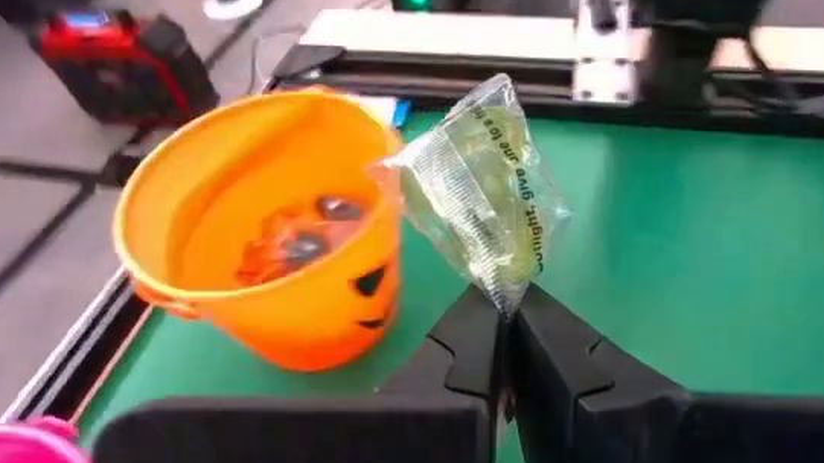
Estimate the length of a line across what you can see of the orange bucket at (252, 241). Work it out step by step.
Physical size: about 13.5 cm
Opposite edges: (113, 226), (399, 230)
Size in pixels = sqrt((399 - 113)^2 + (230 - 226)^2) = 286 px
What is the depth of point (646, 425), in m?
0.042
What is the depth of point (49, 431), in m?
0.169
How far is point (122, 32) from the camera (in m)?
1.589
